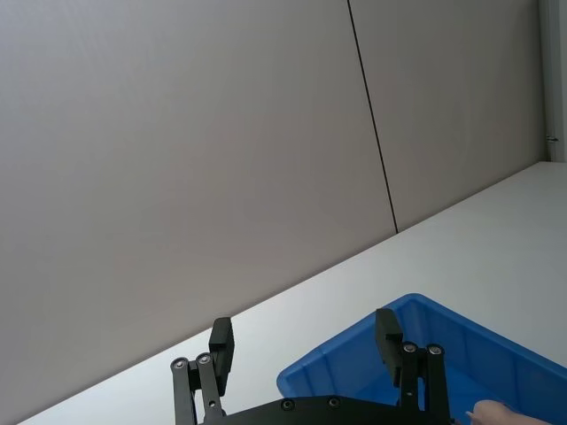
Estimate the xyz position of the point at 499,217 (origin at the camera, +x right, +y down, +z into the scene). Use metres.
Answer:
(0.380, 0.018, 0.614)

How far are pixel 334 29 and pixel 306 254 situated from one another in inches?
14.64

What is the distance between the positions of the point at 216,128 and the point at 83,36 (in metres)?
0.195

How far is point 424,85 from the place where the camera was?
2.094 feet

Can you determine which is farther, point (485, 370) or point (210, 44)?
point (210, 44)

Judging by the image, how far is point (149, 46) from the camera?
1.497 ft

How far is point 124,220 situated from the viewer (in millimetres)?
477

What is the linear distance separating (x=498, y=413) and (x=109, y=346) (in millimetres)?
476

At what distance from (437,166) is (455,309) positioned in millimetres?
339

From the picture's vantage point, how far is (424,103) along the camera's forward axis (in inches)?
25.45

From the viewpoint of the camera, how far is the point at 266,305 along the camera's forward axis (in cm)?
56.9

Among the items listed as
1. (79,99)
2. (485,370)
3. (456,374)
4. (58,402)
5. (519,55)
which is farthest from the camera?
(519,55)

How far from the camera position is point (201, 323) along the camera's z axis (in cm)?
54.6

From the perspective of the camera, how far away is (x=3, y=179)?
1.356ft

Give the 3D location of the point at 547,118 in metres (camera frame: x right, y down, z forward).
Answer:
(0.571, -0.194, 0.753)

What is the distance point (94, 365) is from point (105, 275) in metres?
0.132

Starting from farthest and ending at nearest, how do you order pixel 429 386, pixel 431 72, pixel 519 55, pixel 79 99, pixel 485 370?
pixel 519 55, pixel 431 72, pixel 79 99, pixel 485 370, pixel 429 386

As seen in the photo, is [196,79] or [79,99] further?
[196,79]

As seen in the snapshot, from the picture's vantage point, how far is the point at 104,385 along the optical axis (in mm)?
482

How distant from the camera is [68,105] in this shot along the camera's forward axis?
43.0cm

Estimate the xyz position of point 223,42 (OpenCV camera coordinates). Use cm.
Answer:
(-8.7, -23.4, 49.3)

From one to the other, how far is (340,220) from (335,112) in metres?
0.187

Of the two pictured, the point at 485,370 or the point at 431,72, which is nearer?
the point at 485,370
